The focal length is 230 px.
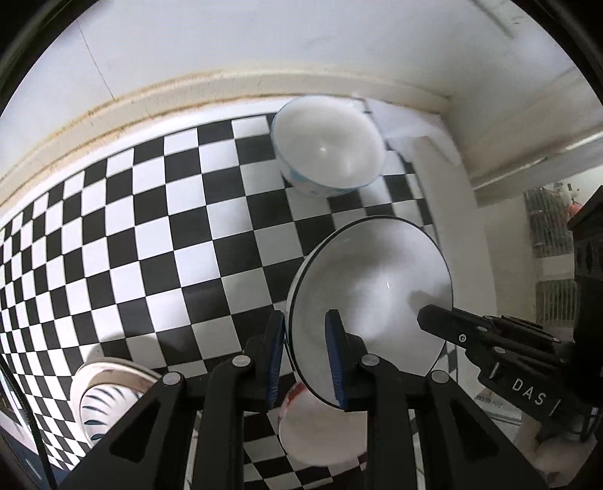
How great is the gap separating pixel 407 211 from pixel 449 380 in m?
0.26

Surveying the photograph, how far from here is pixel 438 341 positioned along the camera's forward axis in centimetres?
13.7

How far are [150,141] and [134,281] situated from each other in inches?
6.84

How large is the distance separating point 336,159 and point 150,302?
10.71 inches

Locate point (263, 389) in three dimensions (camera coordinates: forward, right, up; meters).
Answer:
(0.068, -0.013, -0.045)

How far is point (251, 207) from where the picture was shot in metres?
0.24

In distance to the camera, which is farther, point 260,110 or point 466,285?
point 466,285

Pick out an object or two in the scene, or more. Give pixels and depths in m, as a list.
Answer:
- black-rimmed white bowl (371, 287): 0.164 m
- checkered cloth (151, 234): 0.210 m
- counter (213, 182): 0.233 m

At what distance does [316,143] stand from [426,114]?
0.26m

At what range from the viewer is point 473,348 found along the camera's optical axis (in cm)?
9.4

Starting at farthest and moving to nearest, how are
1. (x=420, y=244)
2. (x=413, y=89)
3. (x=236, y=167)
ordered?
(x=413, y=89) → (x=236, y=167) → (x=420, y=244)

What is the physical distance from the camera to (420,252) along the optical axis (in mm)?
141

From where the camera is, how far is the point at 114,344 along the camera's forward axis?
183mm

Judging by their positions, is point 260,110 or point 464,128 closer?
point 260,110

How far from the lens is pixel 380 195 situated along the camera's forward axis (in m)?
0.28

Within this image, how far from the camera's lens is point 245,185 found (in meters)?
0.24

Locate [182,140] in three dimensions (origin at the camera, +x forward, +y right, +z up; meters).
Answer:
(0.228, -0.147, 0.142)

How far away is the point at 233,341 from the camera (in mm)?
218
